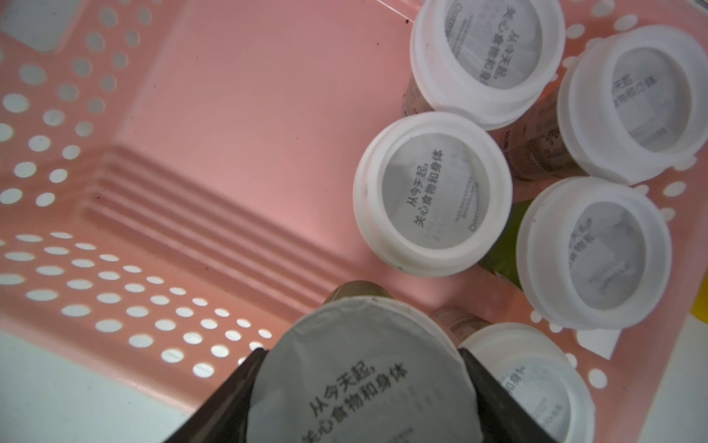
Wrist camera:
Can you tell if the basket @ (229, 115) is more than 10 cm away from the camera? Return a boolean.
true
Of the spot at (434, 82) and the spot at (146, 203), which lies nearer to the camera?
It looks like the spot at (434, 82) is nearer.
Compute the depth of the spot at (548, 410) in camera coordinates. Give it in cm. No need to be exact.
Close to 12 cm.
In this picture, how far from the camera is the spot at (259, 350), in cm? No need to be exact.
It's about 8 cm away.
